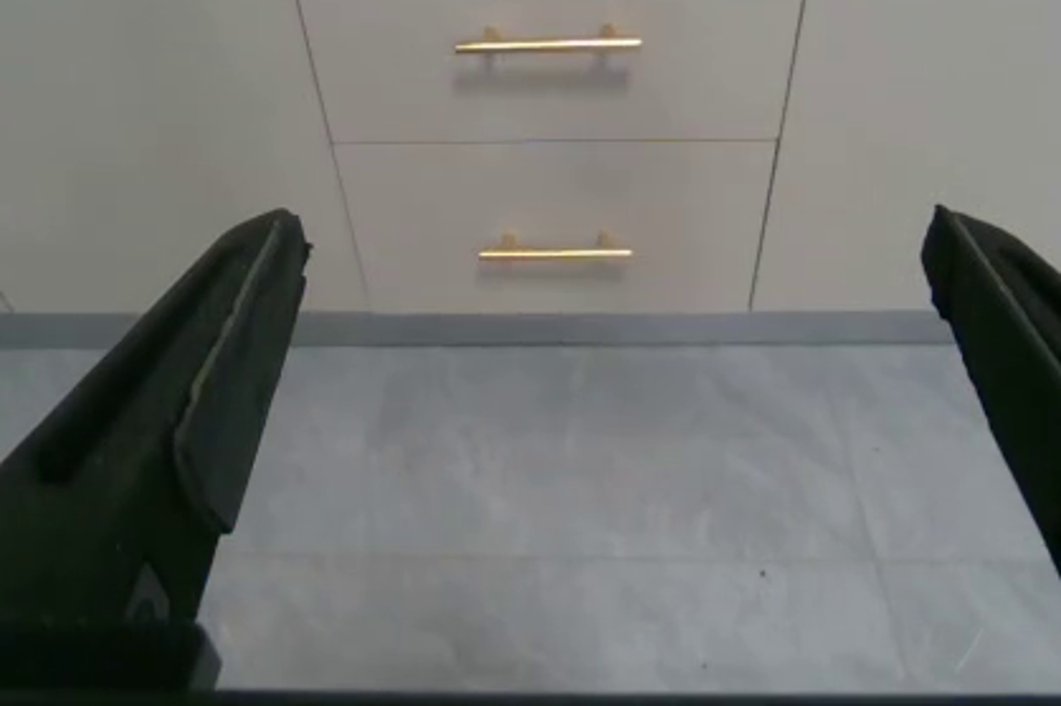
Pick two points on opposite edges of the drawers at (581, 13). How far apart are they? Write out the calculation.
Physical span: about 41.3 cm
Edges: (307, 13), (793, 13)
Apparent span = 793 - 307 = 486 px
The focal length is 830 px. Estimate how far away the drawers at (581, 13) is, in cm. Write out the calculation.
Distance from the camera = focal length * physical span / apparent span = 830 * 41.3 / 486 = 70.5 cm
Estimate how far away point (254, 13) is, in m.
0.708
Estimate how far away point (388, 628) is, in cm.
74.6
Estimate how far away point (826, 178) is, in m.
0.814
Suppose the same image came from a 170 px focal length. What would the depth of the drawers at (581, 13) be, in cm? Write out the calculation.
Distance from the camera = focal length * physical span / apparent span = 170 * 41.3 / 486 = 14.4 cm
